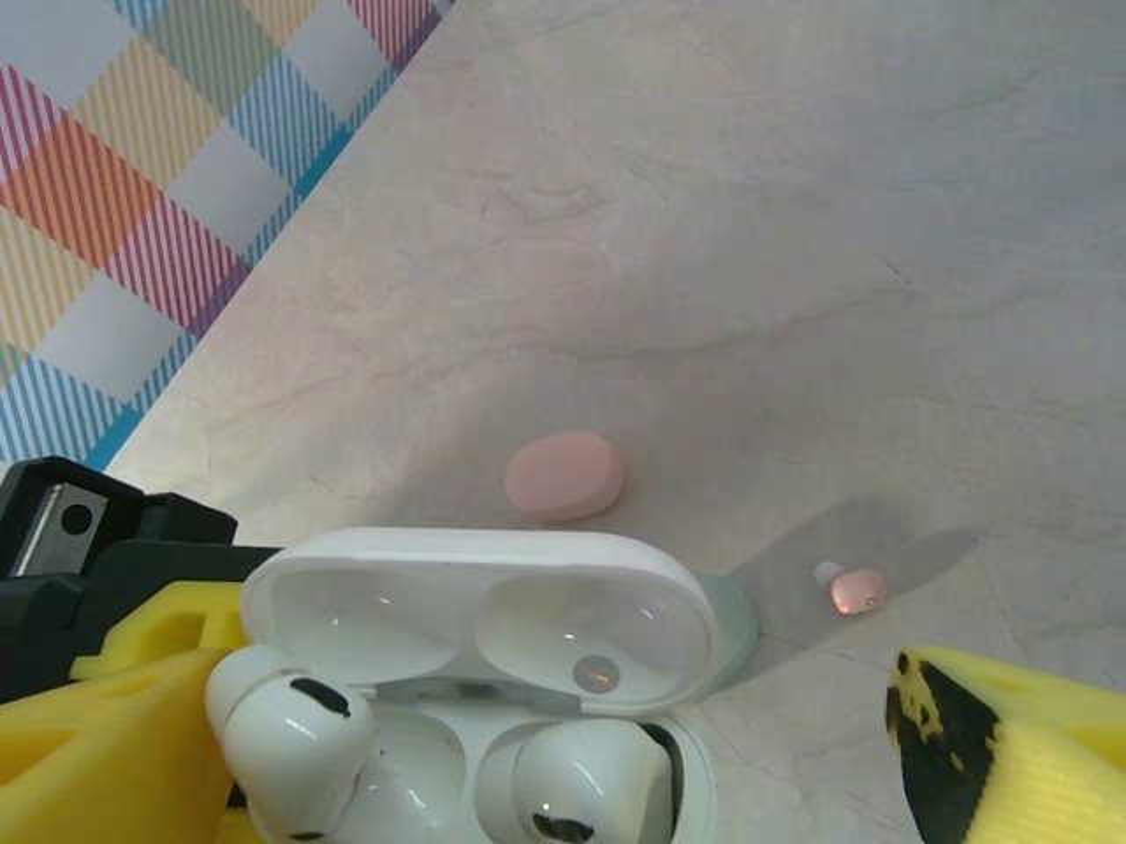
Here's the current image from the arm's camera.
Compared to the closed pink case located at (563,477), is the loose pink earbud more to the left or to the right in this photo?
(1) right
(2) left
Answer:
(1)
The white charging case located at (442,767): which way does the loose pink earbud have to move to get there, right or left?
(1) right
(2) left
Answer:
(2)
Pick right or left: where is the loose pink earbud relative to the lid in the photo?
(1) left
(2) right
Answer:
(2)
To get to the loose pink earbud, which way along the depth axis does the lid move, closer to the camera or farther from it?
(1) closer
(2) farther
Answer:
(2)
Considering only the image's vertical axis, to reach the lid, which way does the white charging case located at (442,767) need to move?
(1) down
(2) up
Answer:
(2)
